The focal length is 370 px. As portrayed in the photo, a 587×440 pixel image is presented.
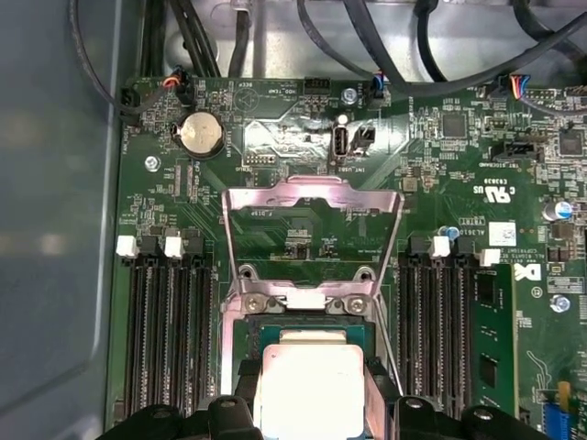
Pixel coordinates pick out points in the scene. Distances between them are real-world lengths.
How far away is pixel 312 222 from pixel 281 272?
0.092 feet

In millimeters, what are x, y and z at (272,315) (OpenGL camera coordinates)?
(-8, -41, -162)

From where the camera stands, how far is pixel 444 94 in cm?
18.0

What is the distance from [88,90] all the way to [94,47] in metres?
0.02

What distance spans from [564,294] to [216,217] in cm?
16.9

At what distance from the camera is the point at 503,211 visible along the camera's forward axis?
175 mm

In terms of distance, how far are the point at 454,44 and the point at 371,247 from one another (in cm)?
12.2

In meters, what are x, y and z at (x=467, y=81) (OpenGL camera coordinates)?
(0.083, 0.068, -0.172)

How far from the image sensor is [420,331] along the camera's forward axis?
16.6cm

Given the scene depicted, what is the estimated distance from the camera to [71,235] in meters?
0.14

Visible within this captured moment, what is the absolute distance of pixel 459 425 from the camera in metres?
0.10

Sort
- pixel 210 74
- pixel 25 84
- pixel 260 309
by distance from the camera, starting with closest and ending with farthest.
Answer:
pixel 25 84 < pixel 260 309 < pixel 210 74

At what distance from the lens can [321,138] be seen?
0.580ft

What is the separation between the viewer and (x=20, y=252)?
11.5 cm

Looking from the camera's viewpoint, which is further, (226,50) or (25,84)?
(226,50)

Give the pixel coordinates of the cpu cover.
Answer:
(312,196)

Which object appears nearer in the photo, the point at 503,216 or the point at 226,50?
the point at 503,216

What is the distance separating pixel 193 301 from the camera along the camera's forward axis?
16.7cm
